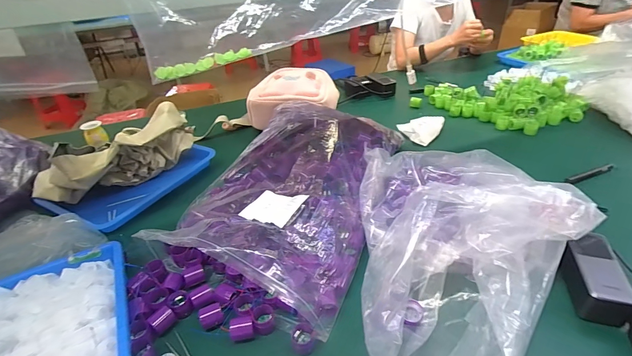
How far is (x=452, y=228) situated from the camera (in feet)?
1.590

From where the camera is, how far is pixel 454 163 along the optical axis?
565mm

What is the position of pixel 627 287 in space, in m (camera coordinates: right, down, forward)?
(0.405, 0.141, 0.433)

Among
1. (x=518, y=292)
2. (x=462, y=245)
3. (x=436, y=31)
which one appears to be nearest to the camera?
(x=518, y=292)

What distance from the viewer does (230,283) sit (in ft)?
1.724

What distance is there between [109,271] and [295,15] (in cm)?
45.1

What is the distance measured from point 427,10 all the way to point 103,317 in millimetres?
1426

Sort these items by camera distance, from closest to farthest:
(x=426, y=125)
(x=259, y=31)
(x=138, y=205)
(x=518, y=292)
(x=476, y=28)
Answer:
(x=259, y=31) → (x=518, y=292) → (x=138, y=205) → (x=426, y=125) → (x=476, y=28)

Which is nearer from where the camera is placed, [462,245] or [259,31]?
[259,31]

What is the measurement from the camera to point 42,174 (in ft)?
2.151

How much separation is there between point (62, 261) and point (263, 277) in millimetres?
329

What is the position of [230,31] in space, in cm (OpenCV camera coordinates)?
(-9.8, -16.7, 38.1)

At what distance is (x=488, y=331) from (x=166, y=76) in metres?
0.497

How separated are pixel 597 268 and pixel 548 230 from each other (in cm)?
9.8

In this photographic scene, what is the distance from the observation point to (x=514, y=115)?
2.940 feet

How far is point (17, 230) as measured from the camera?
1.756ft

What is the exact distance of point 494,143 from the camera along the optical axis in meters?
0.861

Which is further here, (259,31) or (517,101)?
(517,101)

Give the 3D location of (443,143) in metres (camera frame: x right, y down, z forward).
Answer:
(0.330, -0.090, 0.865)

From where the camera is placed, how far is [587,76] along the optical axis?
3.463 ft

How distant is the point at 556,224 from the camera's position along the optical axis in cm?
44.2

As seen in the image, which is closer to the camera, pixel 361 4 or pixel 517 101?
pixel 361 4

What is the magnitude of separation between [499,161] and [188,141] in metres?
0.736
